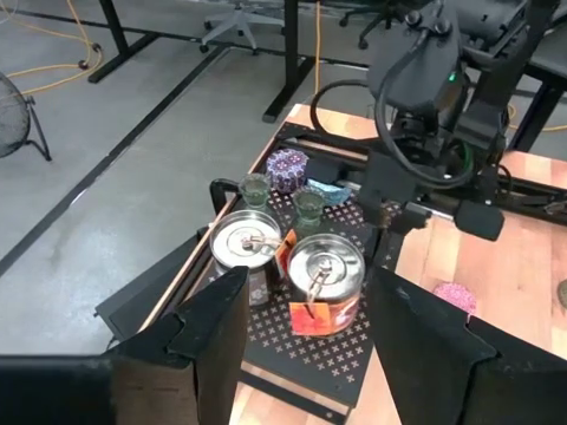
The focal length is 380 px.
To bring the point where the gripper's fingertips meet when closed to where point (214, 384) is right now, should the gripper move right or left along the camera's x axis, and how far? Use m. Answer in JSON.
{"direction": "left", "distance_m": 0.019}

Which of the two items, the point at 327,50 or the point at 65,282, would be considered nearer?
the point at 65,282

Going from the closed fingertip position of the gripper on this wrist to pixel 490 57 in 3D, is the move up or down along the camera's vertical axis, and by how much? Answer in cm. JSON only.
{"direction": "up", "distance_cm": 15.0}

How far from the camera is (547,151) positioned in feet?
6.764

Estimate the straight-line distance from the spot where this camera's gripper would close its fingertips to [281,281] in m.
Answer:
0.355

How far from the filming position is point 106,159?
6.833 feet

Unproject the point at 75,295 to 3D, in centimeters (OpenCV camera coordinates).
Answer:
(-85.7, 34.3, 153.1)

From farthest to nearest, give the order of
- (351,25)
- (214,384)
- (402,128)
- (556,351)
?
(351,25)
(556,351)
(402,128)
(214,384)

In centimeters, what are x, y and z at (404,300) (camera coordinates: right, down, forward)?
(2.6, 1.9, 8.3)

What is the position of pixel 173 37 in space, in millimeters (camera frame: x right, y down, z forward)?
(-885, -1401, 3026)

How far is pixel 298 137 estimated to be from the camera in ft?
2.744

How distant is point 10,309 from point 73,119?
1.304 metres

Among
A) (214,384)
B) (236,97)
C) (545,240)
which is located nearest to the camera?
(214,384)

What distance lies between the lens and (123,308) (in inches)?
38.46

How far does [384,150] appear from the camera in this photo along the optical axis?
33.5cm

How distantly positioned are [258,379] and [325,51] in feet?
9.036

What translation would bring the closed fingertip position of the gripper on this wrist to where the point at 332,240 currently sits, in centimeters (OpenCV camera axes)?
(4.4, 0.9, 28.8)

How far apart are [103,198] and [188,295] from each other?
4.920 ft

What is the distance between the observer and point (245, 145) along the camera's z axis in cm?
214.7

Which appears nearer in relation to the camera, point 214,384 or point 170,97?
point 214,384

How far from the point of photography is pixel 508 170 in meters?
0.764

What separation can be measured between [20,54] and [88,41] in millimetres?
523

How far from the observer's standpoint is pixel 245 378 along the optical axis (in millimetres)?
525

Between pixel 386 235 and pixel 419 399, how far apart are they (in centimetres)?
32.9

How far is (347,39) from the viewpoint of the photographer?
2967 millimetres

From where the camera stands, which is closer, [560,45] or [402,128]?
[402,128]

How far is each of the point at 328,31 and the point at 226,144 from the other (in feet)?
5.098
